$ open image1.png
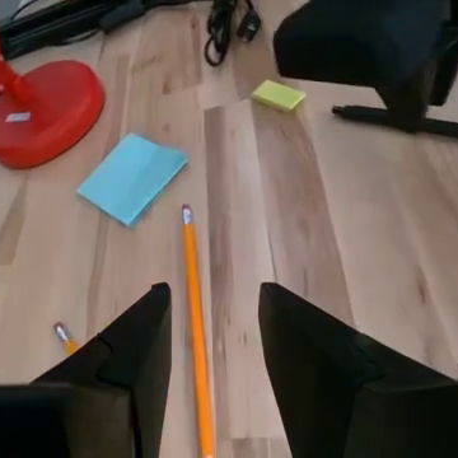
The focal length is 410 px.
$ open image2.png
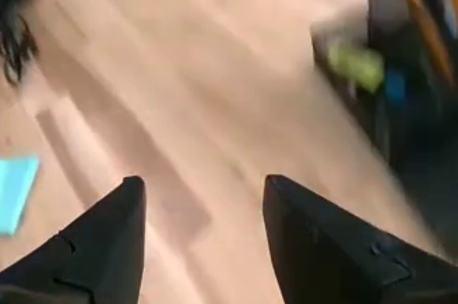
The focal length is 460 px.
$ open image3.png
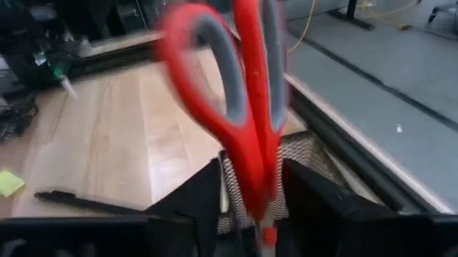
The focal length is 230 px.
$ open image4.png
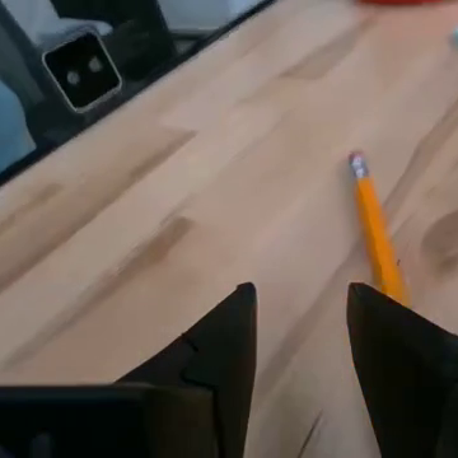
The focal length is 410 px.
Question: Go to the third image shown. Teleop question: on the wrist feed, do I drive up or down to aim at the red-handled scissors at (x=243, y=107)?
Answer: Should be up.

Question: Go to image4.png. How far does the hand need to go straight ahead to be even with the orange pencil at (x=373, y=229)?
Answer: 4.3 centimetres ahead.

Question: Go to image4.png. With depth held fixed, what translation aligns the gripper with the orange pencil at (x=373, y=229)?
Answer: Approximately 2.7 centimetres right and 0.3 centimetres up.

